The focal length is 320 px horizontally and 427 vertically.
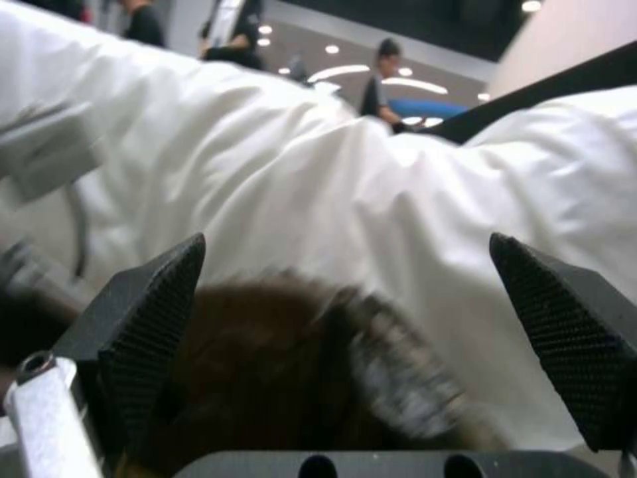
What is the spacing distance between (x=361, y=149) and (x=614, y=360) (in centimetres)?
26.5

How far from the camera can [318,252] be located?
0.301 m

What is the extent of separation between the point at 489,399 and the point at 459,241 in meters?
0.099

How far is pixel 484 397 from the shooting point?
262 millimetres

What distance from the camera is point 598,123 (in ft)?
0.854

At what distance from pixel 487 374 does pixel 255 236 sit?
221 mm

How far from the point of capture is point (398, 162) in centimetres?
31.3

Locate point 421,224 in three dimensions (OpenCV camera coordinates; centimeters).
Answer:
(9.0, -0.9, 28.5)

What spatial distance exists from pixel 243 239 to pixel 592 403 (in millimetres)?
274

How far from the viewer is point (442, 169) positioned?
310 millimetres

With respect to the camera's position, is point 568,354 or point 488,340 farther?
point 488,340

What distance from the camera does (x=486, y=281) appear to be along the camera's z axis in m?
0.260

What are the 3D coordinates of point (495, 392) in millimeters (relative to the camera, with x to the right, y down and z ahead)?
(142, 93, 258)

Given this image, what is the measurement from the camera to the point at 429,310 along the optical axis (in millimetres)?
276

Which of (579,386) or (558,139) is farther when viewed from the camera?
(558,139)

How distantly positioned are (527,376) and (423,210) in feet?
0.419

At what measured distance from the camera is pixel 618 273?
23.1 centimetres

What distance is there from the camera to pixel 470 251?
0.270m

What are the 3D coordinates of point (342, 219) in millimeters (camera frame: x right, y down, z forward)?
(22, -14, 303)

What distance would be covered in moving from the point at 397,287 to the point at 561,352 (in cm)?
19.9

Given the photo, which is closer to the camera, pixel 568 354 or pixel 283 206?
pixel 568 354
